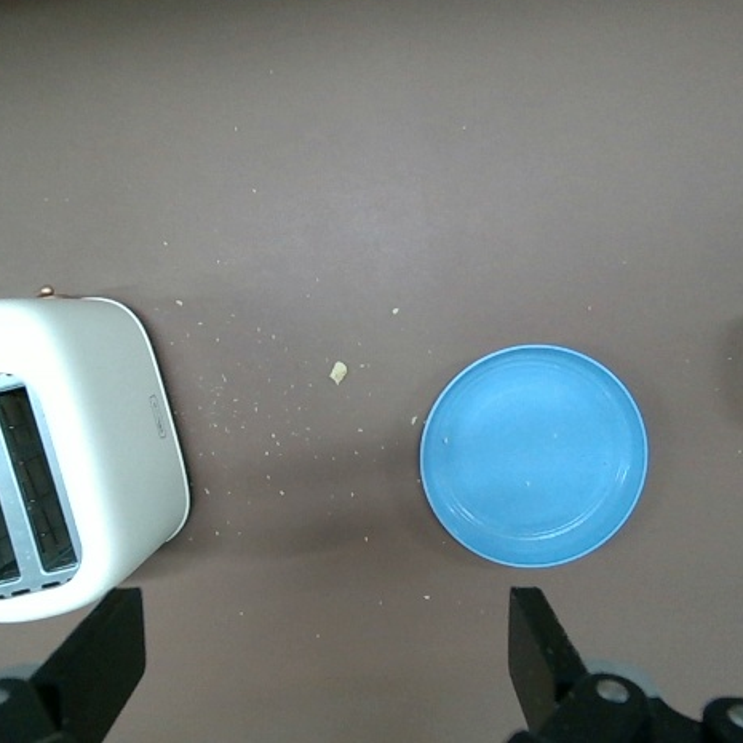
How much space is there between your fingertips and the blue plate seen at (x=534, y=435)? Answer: The distance separating the blue plate seen at (x=534, y=435) from the fingertips is 16.7in.
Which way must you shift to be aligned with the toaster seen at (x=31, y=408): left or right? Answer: With the gripper as reference, the toaster seen at (x=31, y=408) sits to the left.
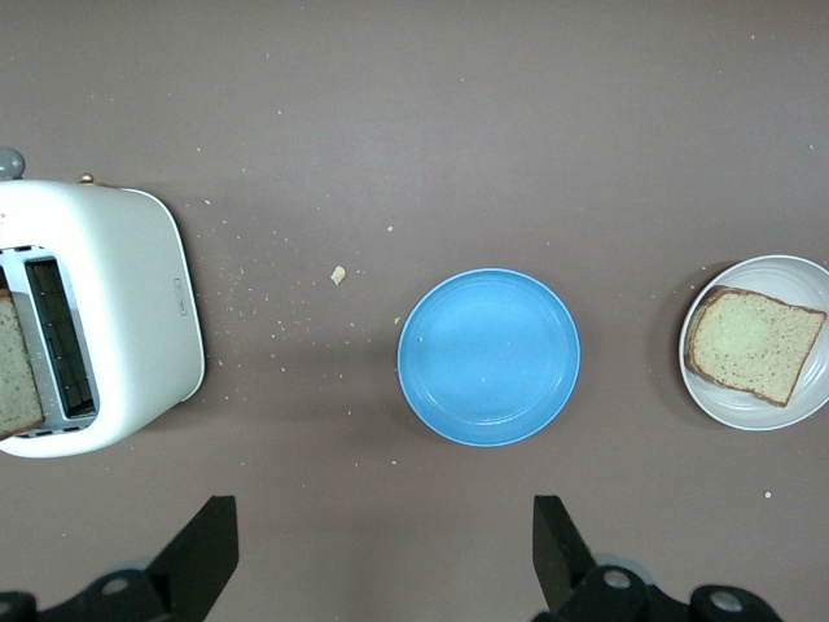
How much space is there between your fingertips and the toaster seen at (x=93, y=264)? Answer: The distance separating the toaster seen at (x=93, y=264) from the fingertips is 13.5in.
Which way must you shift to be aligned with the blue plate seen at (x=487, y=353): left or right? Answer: With the gripper as reference, the blue plate seen at (x=487, y=353) sits to the right.
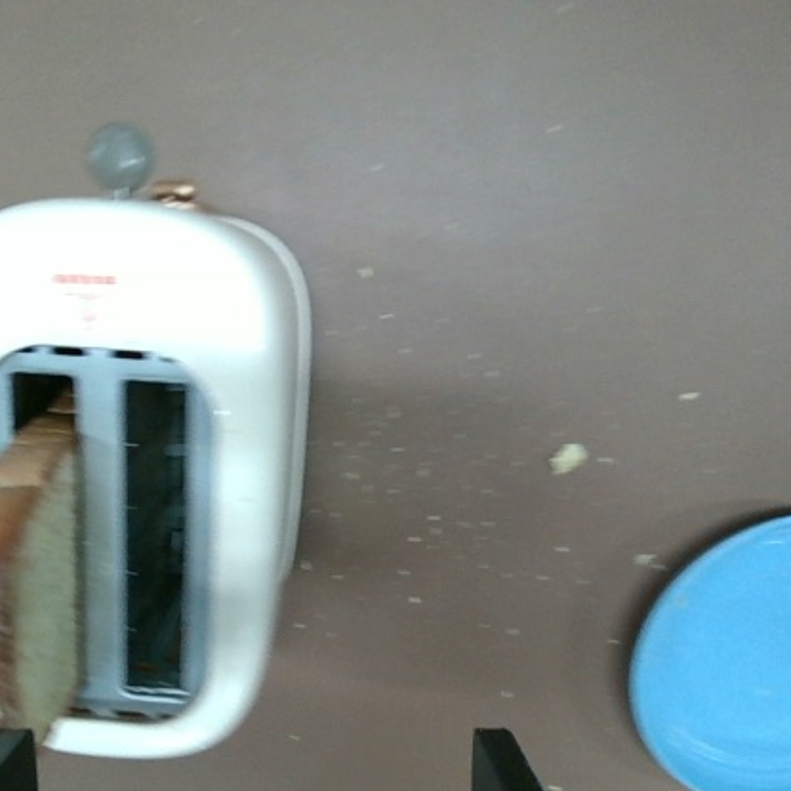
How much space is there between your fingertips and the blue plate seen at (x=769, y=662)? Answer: The distance separating the blue plate seen at (x=769, y=662) from the fingertips is 16.5in.
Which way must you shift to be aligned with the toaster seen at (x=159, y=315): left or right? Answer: With the gripper as reference, the toaster seen at (x=159, y=315) sits to the left.
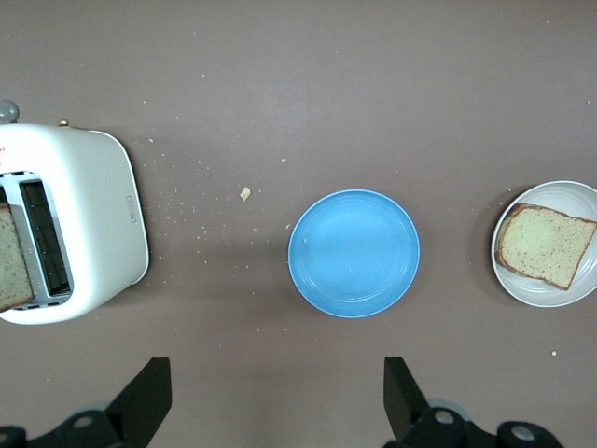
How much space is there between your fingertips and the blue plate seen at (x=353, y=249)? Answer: The distance separating the blue plate seen at (x=353, y=249) from the fingertips is 16.1in.
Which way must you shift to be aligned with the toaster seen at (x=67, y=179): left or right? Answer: With the gripper as reference, the toaster seen at (x=67, y=179) sits to the left.
